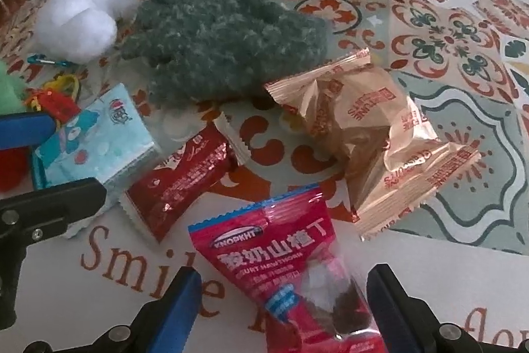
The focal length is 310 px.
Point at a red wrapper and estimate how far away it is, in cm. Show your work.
Pixel: (161, 195)
Edges: (167, 158), (201, 194)
Size in pixels = sqrt((201 - 167)**2 + (194 - 158)**2) = 50 px
Real size ~ 2.2 cm
Depth = focal length * real size / size in pixels = 310 * 2.2 / 50 = 13.6 cm
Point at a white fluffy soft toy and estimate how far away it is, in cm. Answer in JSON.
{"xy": [74, 29], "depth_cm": 14.5}
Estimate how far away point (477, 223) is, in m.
0.133
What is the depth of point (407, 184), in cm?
11.7
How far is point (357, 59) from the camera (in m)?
0.153
